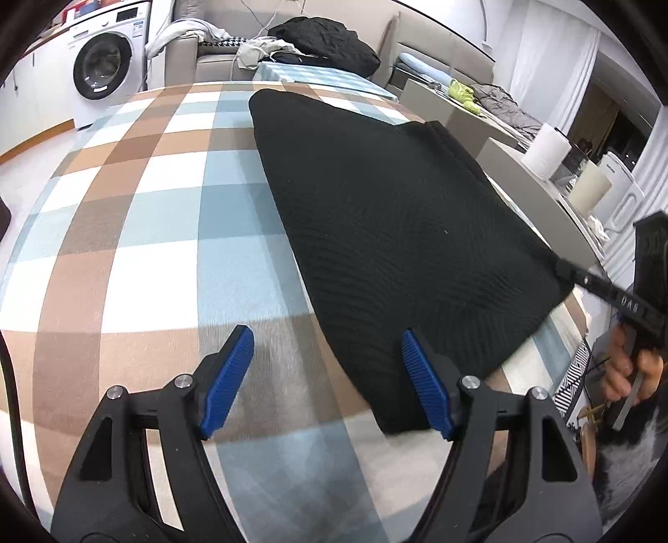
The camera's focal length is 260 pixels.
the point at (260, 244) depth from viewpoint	19.6 centimeters
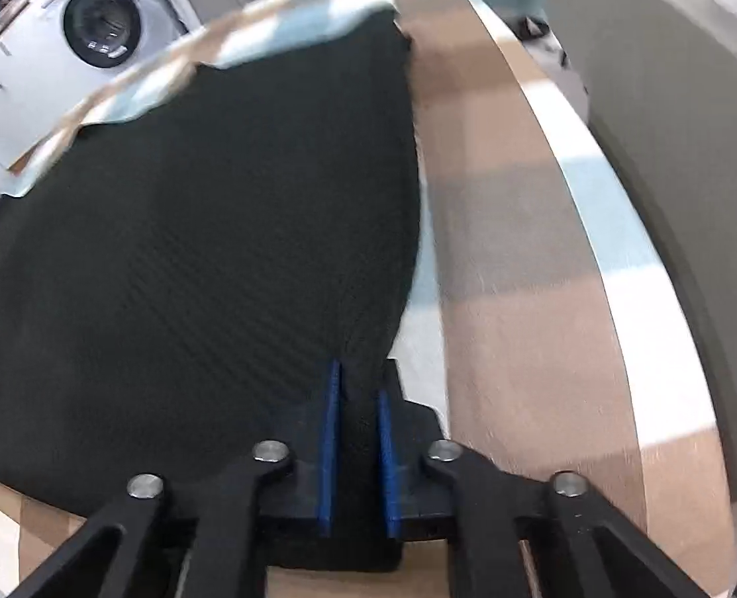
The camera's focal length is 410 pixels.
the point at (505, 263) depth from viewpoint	15.5 centimeters
